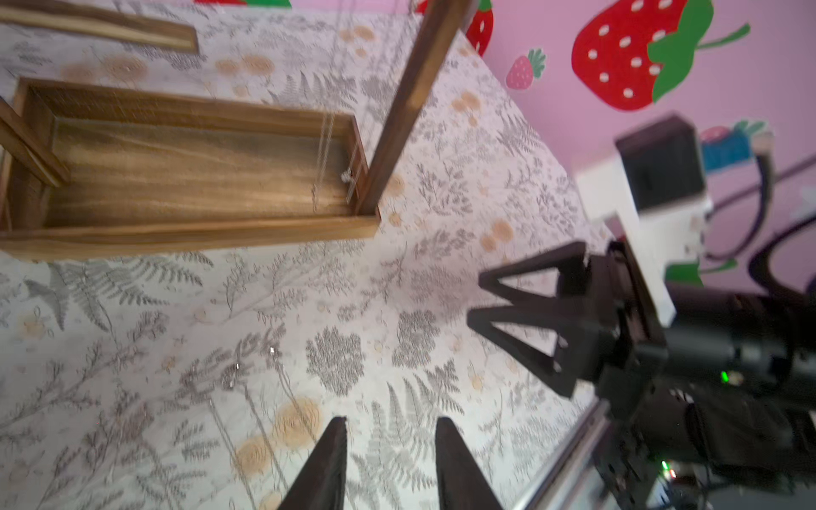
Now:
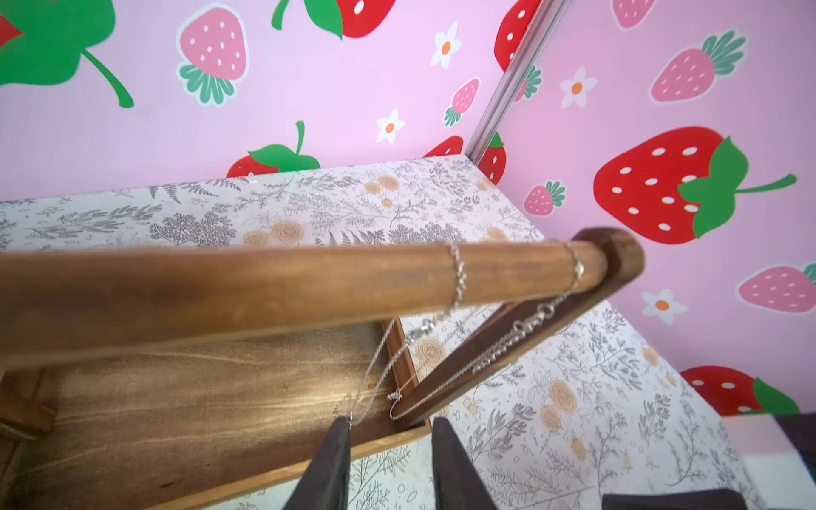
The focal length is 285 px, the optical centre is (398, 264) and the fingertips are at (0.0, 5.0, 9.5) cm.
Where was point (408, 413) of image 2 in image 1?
[361, 200]
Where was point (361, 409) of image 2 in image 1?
[327, 210]
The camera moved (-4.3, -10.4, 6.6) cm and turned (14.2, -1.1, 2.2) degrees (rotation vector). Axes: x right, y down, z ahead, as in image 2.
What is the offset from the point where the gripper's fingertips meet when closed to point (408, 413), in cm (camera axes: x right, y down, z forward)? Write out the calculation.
Match in image 1: (361, 200)
Lens distortion: small, but non-square pixels can throw off triangulation
Depth ≈ 25.4 cm
Right of the camera ≈ 1.0 cm
Down from the camera ≈ 12.4 cm
Offset = (right, down, depth) - fingertips = (1.0, 12.4, 25.4) - (0.0, 5.0, 9.5) = (1.0, 7.4, 15.9) cm
Is that point where the fingertips would close? no
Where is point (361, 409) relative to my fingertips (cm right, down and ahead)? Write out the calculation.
Match in image 1: (327, 210)
Lens distortion: small, but non-square pixels can throw off triangulation
Depth ≈ 27.8 cm
Right of the camera ≈ -3.5 cm
Down from the camera ≈ 13.2 cm
Offset = (right, down, depth) - fingertips = (-3.5, 13.2, 27.8) - (0.0, 5.0, 9.5) = (-3.5, 8.2, 18.3) cm
Is that point where the fingertips would close? no
